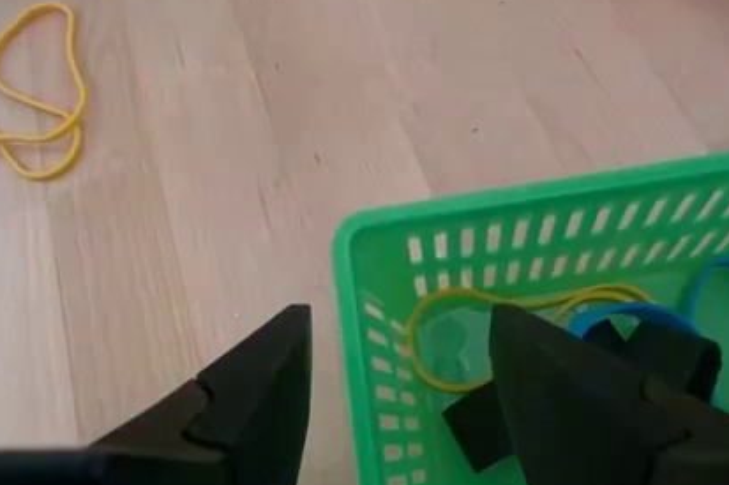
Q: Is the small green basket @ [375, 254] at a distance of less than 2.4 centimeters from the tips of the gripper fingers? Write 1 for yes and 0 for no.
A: 0
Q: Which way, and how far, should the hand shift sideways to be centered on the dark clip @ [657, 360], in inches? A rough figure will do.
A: right by 3 inches
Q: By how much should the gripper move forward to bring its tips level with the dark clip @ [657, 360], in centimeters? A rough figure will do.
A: about 3 centimeters
